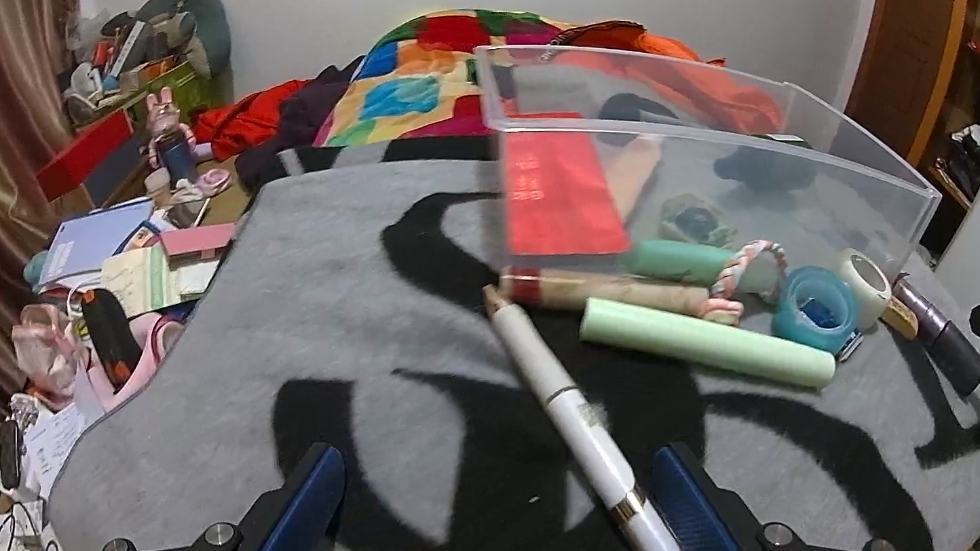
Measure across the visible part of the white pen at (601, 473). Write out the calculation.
True span ≈ 1.2 cm
Opposite edges: (588, 482), (626, 458)
Span in the image = √((626 - 588)² + (482 - 458)²) = 45 px
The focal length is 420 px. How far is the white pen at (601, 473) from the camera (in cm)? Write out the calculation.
Depth = focal length × true span / span in the image = 420 × 1.2 / 45 = 11.2 cm
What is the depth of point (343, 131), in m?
0.548
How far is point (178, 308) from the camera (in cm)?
50.4
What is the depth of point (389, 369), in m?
0.142
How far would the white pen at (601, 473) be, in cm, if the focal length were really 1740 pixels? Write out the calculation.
Depth = focal length × true span / span in the image = 1740 × 1.2 / 45 = 46.4 cm
